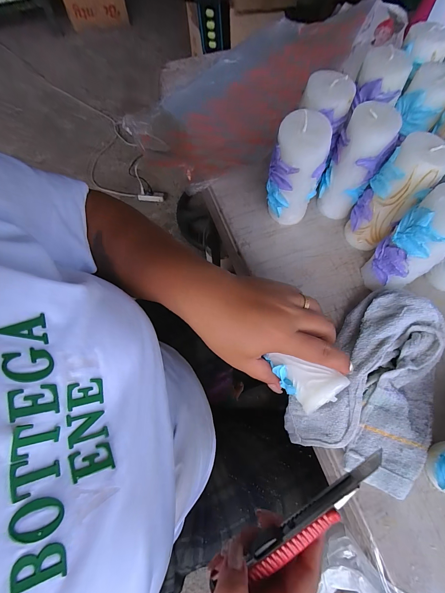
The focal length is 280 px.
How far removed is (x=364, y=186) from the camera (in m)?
0.32

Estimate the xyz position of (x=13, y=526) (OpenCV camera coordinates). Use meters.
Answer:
(-0.100, 0.112, 0.122)

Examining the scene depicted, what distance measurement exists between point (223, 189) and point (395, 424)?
1.116 feet

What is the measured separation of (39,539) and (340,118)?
39.8 centimetres

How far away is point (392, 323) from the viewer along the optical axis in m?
0.25

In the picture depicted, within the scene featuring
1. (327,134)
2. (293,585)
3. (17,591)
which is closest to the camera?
(17,591)

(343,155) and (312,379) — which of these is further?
(343,155)

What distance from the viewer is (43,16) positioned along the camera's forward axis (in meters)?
1.90

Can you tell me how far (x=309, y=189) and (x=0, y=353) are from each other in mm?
295

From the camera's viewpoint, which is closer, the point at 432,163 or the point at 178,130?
the point at 432,163

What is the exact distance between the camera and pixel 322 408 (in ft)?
0.81

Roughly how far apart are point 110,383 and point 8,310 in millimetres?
70

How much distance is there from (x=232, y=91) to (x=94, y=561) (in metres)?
0.56

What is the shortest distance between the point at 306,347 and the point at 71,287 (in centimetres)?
17.1

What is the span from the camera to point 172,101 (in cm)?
47.4

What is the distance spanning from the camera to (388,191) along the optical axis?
28.2 cm

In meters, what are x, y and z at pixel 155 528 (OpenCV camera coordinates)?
(-0.044, 0.154, 0.162)

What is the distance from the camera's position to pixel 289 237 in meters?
0.35

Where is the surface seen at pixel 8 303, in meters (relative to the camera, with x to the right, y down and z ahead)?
(-0.117, 0.007, 0.161)

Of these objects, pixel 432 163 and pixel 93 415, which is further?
pixel 432 163

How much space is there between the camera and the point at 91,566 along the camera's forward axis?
12.9 cm

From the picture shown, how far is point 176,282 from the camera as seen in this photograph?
0.24 m

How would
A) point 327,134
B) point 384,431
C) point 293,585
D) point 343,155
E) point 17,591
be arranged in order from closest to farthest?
1. point 17,591
2. point 293,585
3. point 384,431
4. point 327,134
5. point 343,155
